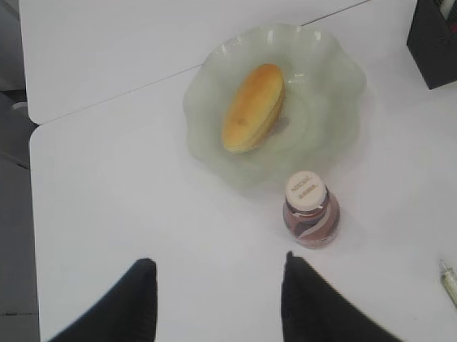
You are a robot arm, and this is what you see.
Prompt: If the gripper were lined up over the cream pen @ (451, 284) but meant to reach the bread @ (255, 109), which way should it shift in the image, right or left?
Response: Left

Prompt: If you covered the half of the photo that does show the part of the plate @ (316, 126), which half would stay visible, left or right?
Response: Left

